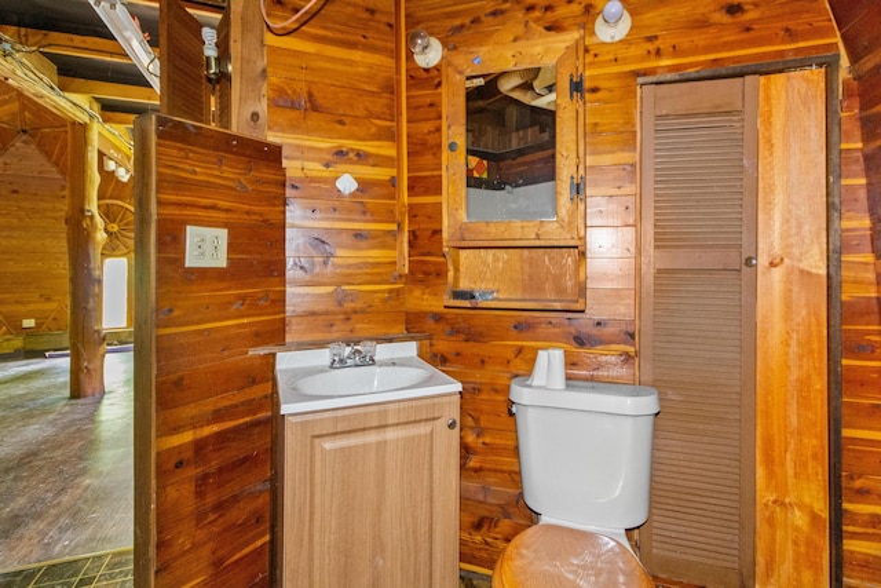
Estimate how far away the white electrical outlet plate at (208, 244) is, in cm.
118.8
